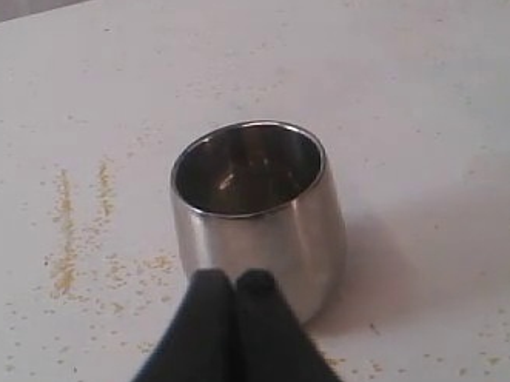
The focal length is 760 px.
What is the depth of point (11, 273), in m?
0.399
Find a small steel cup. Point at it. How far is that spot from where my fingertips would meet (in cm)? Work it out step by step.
Where the fingertips would meet: at (233, 325), depth ≈ 12.0 cm
Small steel cup: at (253, 196), depth ≈ 35.2 cm
Forward = object depth − fingertip depth = 35.2 − 12.0 = 23.2 cm
Right of the fingertips ≈ 1.2 cm
Down from the fingertips ≈ 0.2 cm
Straight-line distance = √(forward² + right² + down²) = √(23.2² + 1.2² + 0.2²) = 23.2 cm
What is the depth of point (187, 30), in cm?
61.9
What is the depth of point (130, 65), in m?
0.583
